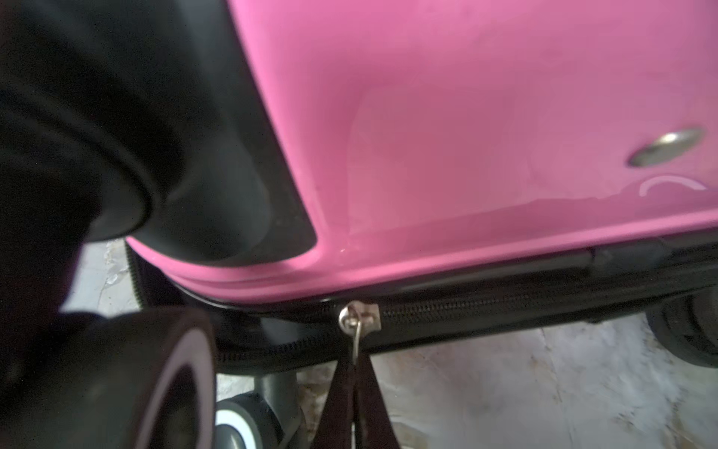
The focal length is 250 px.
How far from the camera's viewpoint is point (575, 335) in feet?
0.643

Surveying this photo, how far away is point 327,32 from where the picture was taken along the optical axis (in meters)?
0.042

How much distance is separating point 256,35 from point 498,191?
2.43 inches

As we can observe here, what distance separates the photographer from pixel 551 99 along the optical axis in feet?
0.166

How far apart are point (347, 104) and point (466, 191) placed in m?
0.036

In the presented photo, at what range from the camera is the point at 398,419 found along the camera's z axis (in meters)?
0.174

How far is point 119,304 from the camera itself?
8.12 inches

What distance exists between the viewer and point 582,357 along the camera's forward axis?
0.190 m

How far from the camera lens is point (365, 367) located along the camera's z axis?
0.082m

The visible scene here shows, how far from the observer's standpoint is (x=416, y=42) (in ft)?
0.141

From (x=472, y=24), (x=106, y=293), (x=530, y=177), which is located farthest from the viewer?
(x=106, y=293)

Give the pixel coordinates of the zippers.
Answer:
(272, 352)

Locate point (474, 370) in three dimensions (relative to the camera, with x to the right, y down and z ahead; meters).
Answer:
(0.090, 0.102, 0.186)

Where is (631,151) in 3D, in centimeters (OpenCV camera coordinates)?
(6.6, -1.6, 5.9)

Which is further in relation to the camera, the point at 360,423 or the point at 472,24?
the point at 360,423

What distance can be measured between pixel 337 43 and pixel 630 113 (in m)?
0.063

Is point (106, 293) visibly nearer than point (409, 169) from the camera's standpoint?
No

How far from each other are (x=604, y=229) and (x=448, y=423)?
0.513ft
